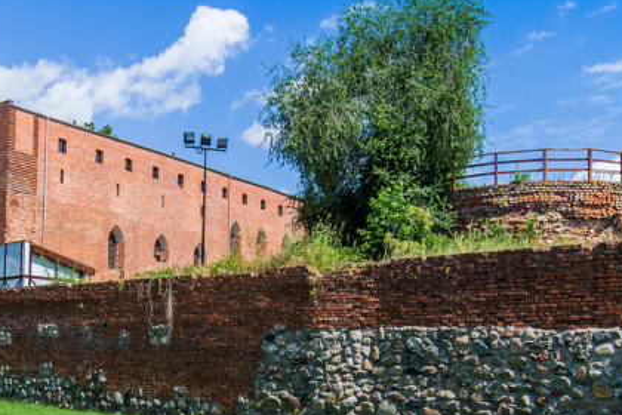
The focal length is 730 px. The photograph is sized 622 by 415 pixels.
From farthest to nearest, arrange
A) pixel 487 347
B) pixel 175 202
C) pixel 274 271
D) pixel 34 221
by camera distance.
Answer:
pixel 175 202 → pixel 34 221 → pixel 274 271 → pixel 487 347

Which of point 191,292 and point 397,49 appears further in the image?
point 397,49

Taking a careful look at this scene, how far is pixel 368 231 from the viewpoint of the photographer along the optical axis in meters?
18.3

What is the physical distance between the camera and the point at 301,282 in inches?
480

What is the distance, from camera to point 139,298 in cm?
1464

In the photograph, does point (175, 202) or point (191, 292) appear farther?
point (175, 202)

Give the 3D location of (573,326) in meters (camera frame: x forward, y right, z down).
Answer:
(9.54, 3.22, 1.53)

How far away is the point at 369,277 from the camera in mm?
11454

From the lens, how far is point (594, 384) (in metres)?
9.24

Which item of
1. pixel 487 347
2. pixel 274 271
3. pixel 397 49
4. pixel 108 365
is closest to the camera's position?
pixel 487 347

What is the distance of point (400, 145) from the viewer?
19546 mm

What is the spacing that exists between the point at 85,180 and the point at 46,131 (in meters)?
3.45

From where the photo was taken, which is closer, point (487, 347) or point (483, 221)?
point (487, 347)

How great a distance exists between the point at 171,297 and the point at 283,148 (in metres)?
8.04

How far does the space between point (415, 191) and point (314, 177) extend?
3090 millimetres

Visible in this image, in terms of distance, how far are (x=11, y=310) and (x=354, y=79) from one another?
36.6 ft

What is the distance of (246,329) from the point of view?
12.8 meters

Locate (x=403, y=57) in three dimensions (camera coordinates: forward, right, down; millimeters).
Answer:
(21641, 2436, -4085)

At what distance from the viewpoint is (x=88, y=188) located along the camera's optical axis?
36.4m

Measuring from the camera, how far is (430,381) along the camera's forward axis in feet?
34.3

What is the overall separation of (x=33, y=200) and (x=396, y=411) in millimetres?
26240

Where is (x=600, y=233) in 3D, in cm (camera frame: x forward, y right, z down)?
(1735, 631, 67)

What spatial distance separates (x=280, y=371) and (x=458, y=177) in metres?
8.71
